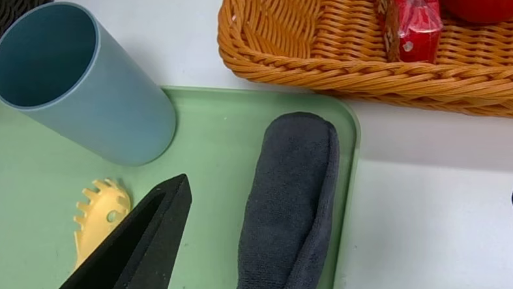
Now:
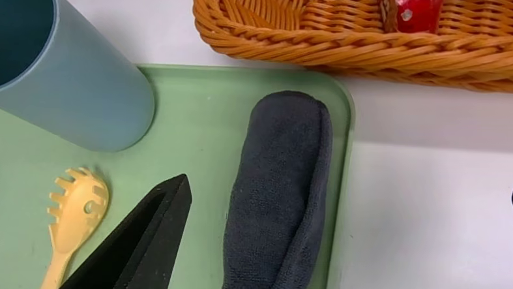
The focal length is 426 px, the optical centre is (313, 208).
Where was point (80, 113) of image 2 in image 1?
[111, 129]
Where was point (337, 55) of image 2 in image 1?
[345, 80]
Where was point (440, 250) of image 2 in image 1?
[438, 260]
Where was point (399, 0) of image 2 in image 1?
[401, 33]
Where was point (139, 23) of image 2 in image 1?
[162, 49]
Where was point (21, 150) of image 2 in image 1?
[49, 163]
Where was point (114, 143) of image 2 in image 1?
[137, 158]
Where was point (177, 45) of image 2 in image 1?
[199, 69]
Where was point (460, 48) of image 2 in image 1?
[454, 76]
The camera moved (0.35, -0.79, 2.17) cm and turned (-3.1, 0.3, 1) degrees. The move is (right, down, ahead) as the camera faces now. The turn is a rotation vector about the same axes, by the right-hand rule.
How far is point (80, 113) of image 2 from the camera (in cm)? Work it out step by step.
Match in image 1: (111, 129)
Lens distortion: small
Without the rotation = (111, 129) rotated by (3.1, -0.3, -1) degrees = (104, 108)
Disparity in x = 104 - 80 = 24 px
Pixels from centre = 104 - 313 = -209 px
Depth = (focal length * move right - pixels from centre * move ahead) / disparity = (426 * 0.35 - (-209) * 2.17) / 24 = (149.1 - (-453.53)) / 24 = 602.63 / 24 = 25.1 cm
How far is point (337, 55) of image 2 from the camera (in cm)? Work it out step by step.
Match in image 1: (345, 80)
Lens distortion: small
Without the rotation = (345, 80) rotated by (3.1, -0.3, -1) degrees = (341, 54)
Disparity in x = 341 - 337 = 4 px, too small to triangulate
Estimated depth ≈ 20.3 cm
